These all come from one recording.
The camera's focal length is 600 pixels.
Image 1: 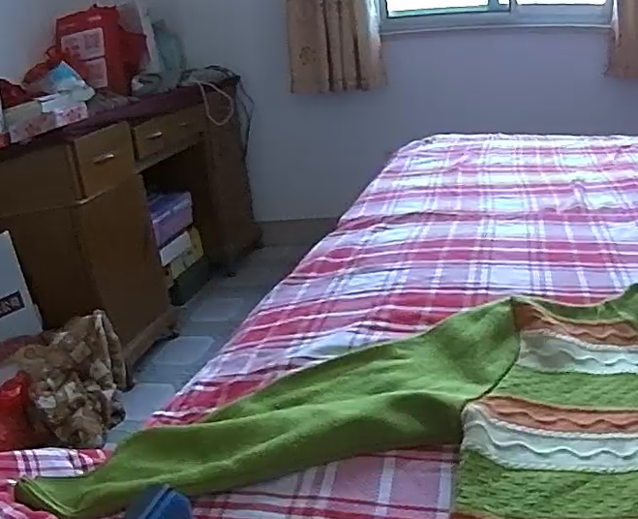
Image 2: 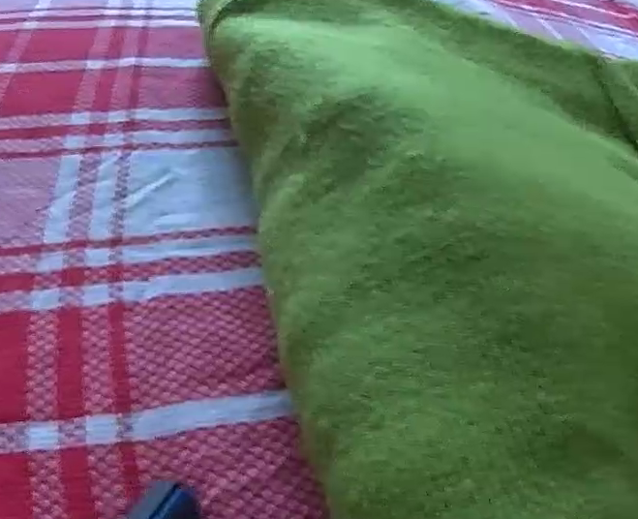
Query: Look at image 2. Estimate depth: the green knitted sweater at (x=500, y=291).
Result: The green knitted sweater at (x=500, y=291) has a depth from the camera of 0.10 metres.
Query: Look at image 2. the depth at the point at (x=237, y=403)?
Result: The point at (x=237, y=403) sits 0.13 metres from the camera.
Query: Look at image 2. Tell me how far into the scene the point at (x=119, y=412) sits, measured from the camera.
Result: The picture puts the point at (x=119, y=412) at a depth of 0.12 metres.
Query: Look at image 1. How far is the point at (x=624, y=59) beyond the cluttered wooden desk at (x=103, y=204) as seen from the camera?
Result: The point at (x=624, y=59) sits deeper in the scene than the cluttered wooden desk at (x=103, y=204), by 0.30 metres.
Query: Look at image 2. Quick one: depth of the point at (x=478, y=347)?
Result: The point at (x=478, y=347) lies at roughly 0.10 metres from the camera.
